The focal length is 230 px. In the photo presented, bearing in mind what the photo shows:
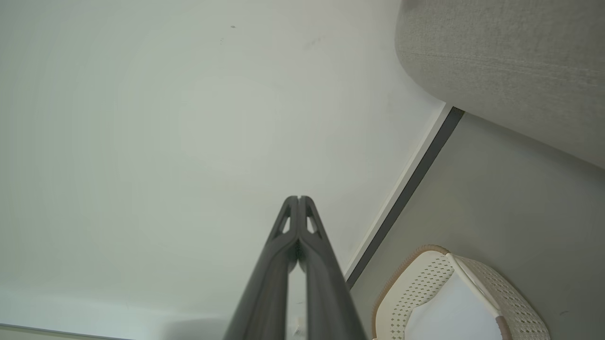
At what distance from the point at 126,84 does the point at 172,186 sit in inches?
10.41

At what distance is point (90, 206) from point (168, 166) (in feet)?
0.919

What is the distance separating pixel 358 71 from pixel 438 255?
0.432 metres

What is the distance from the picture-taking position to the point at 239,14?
1.454 feet

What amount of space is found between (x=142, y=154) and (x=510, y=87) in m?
0.701

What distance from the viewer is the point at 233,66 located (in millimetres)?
490

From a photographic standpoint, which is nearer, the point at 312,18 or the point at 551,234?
the point at 551,234

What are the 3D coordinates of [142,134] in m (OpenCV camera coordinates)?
(-0.382, -0.130, 0.548)

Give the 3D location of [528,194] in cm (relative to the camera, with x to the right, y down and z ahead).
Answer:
(43.7, 1.3, 41.3)

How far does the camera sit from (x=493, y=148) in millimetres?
500

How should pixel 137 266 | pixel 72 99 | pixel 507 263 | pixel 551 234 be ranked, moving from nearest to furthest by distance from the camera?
pixel 551 234, pixel 507 263, pixel 72 99, pixel 137 266

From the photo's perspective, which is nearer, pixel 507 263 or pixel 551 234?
pixel 551 234

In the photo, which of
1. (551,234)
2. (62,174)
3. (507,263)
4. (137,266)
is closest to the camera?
(551,234)

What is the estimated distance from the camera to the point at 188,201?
0.655 meters

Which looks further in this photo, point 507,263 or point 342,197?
point 342,197

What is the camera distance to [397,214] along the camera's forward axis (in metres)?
0.749

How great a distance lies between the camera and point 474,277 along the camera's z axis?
1.127ft

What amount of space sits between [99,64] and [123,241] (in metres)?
0.512

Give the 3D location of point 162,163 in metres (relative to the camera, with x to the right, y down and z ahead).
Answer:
(-0.356, -0.065, 0.590)

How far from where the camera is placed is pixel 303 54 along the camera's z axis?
19.25 inches

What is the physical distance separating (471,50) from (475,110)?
10.7 centimetres

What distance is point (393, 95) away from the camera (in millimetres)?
553

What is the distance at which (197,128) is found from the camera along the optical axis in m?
0.552
